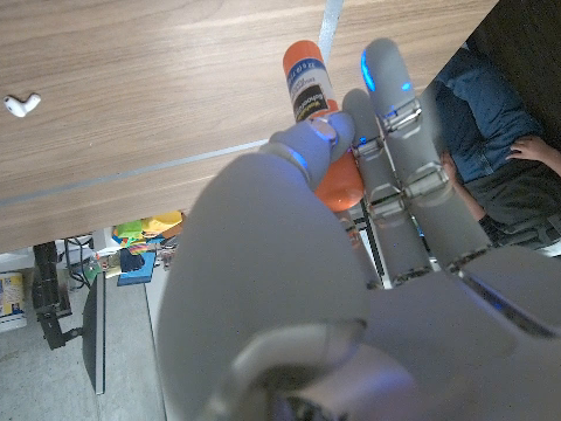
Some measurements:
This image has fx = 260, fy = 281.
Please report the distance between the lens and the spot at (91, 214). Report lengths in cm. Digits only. 61.1
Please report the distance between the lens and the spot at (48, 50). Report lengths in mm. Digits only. 245
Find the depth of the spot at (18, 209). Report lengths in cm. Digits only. 50.3
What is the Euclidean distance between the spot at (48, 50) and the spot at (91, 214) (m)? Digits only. 0.449
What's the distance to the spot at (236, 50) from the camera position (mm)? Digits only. 290
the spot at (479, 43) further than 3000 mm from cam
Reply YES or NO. NO.
